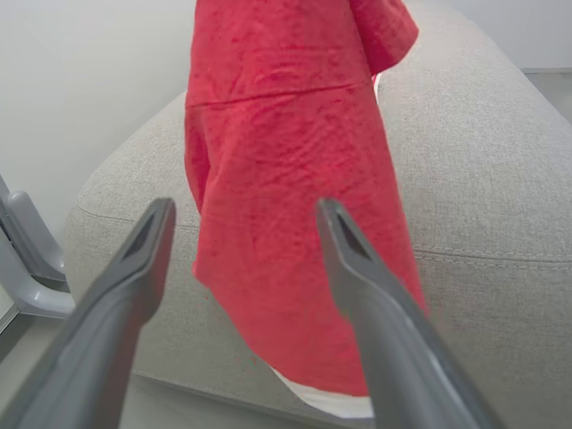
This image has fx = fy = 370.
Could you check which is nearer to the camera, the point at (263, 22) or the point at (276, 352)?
Between the point at (263, 22) and the point at (276, 352), the lens is nearest to the point at (263, 22).
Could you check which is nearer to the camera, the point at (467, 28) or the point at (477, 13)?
Between the point at (467, 28) and the point at (477, 13), the lens is nearest to the point at (467, 28).
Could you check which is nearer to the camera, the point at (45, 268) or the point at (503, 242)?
Between the point at (45, 268) and the point at (503, 242), the lens is nearest to the point at (503, 242).
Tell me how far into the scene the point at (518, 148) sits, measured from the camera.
The point at (518, 148) is at a depth of 13.1 inches.
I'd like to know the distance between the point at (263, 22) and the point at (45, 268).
Taking depth into account, the point at (263, 22) and the point at (45, 268) are 27.1 inches apart.
